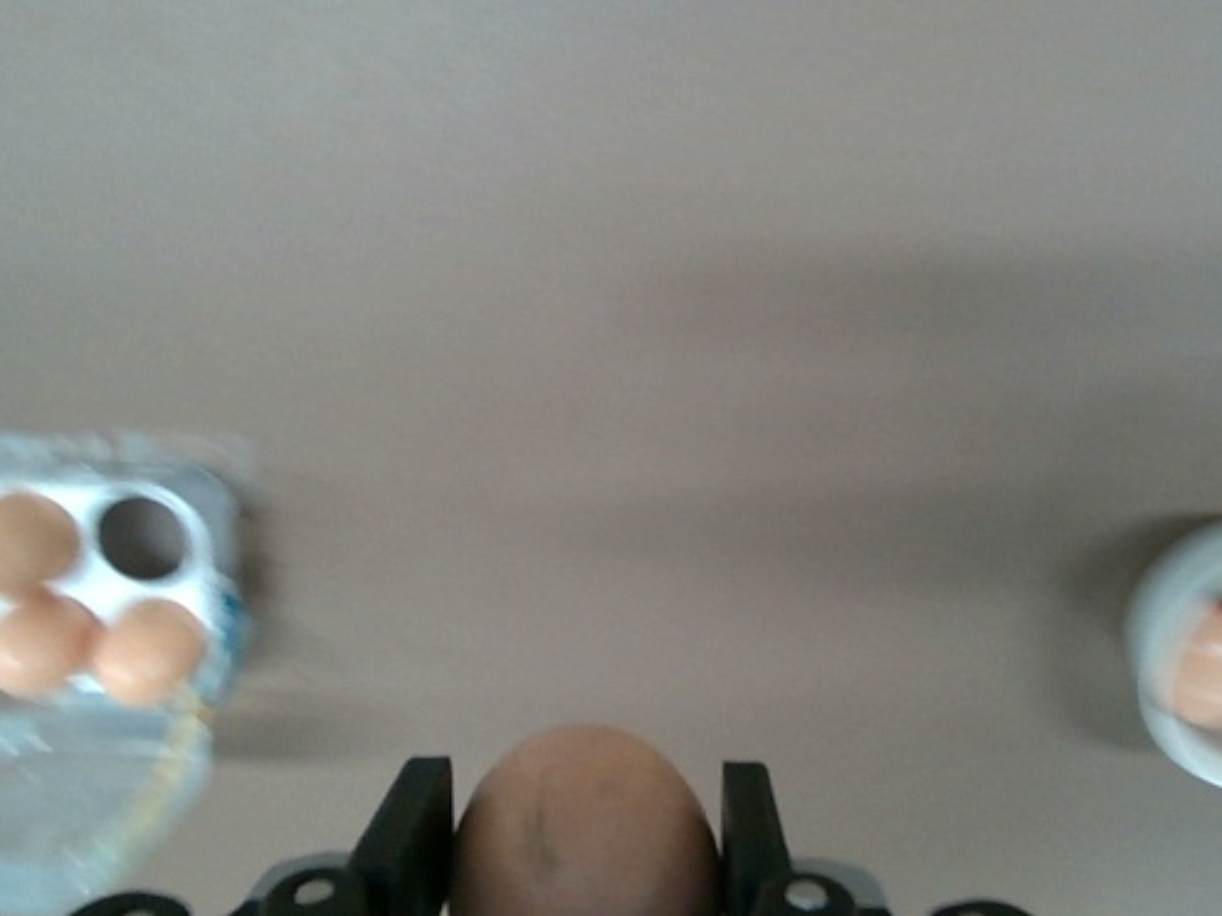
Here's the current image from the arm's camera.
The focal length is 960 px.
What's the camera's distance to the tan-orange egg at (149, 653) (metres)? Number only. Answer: 0.38
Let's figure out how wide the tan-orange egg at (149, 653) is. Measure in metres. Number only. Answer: 0.05
